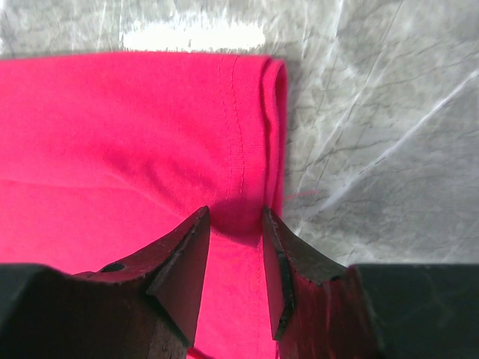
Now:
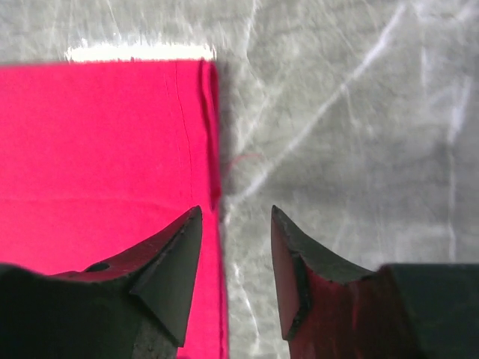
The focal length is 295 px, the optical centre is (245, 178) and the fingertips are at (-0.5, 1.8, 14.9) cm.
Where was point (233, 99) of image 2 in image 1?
[314, 92]
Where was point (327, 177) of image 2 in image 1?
[433, 194]
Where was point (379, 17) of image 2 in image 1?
out of view
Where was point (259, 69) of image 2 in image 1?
[352, 53]
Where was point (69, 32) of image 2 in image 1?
[121, 14]
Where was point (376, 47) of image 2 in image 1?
out of view
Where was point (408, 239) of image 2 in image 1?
out of view
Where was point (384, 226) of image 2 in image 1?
out of view
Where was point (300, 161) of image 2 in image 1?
[397, 172]
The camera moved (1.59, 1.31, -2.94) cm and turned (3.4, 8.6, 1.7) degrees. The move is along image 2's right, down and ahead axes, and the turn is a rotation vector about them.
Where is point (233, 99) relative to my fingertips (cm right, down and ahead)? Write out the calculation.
In image 1: (314, 92)
Lens distortion: small
Without the rotation = (314, 92) rotated by (-3.4, -8.6, -1.7) degrees = (266, 111)
Shift in x = 266 − 233 = 33 px
Pixels from centre = 266 − 245 = 21 px
Depth = (focal length × move right − pixels from centre × move ahead) ÷ shift = (295 × 1.59 − 21 × (-2.94)) ÷ 33 = (469.05 − (-61.74)) ÷ 33 = 530.79 ÷ 33 = 16.1 cm
Right of the camera = (x − centre x) × depth ÷ focal length = (233 − 245) × 16.1 ÷ 295 = -0.7 cm
Down from the camera = (y − centre y) × depth ÷ focal length = (99 − 178) × 16.1 ÷ 295 = -4.3 cm
From the fingertips = (right, down, depth) − fingertips = (-0.7, -4.3, 16.1) − (-0.5, 1.8, 14.9) = (-0.2, -6.1, 1.2) cm
If I closed now, would that point be between the fingertips? no
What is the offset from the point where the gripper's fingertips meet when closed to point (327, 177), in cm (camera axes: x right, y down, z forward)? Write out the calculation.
In image 1: (433, 194)
Lens distortion: small
Without the rotation = (433, 194) rotated by (-3.4, -8.6, -1.7) degrees = (377, 205)
Shift in x = 377 − 327 = 50 px
Pixels from centre = 377 − 245 = 132 px
Depth = (focal length × move right − pixels from centre × move ahead) ÷ shift = (295 × 1.59 − 132 × (-2.94)) ÷ 50 = (469.05 − (-388.08)) ÷ 50 = 857.13 ÷ 50 = 17.1 cm
Right of the camera = (x − centre x) × depth ÷ focal length = (327 − 245) × 17.1 ÷ 295 = 4.8 cm
Down from the camera = (y − centre y) × depth ÷ focal length = (177 − 178) × 17.1 ÷ 295 = -0.1 cm
From the fingertips = (right, down, depth) − fingertips = (4.8, -0.1, 17.1) − (-0.5, 1.8, 14.9) = (5.3, -1.9, 2.2) cm
If I closed now, would that point be between the fingertips? no
